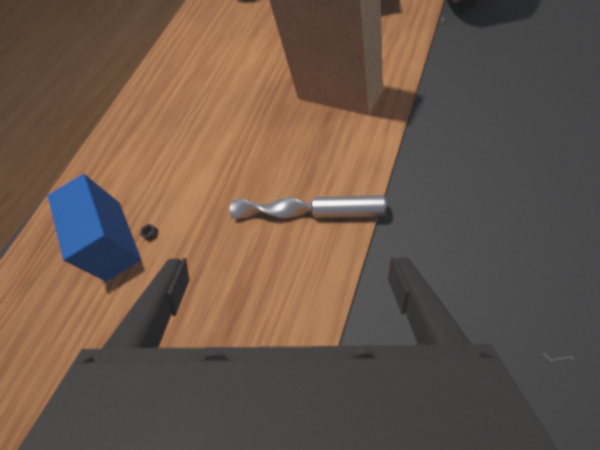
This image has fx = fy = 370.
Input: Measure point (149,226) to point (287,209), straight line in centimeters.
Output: 9.4 cm.
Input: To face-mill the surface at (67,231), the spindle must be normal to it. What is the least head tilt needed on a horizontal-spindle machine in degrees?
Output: 90°.
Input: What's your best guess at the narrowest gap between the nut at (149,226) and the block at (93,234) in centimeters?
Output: 0.6 cm.
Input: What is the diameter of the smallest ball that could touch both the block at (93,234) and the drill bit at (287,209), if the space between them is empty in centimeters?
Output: 6.4 cm.
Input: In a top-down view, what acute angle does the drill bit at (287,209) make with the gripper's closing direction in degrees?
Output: 7°.
